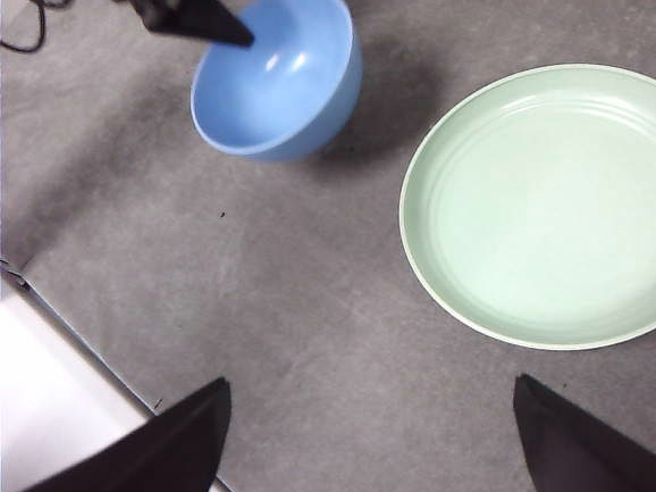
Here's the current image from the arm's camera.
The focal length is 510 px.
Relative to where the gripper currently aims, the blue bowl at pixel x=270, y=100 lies 88 mm left and 48 mm up.
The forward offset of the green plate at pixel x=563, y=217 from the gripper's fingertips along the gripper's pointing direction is 224 mm.
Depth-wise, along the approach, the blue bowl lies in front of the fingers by 364 mm.
